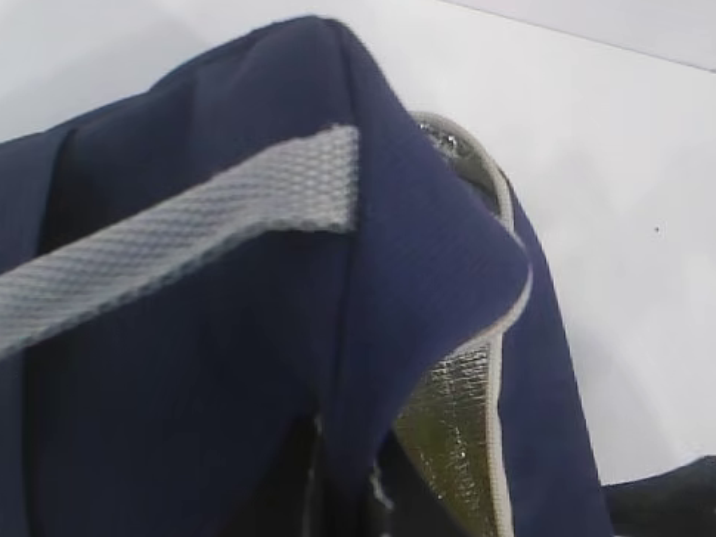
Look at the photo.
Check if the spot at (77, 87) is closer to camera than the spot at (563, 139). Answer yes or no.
Yes
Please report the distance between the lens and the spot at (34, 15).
About 37.2 centimetres
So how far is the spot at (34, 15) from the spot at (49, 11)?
About 0.9 centimetres
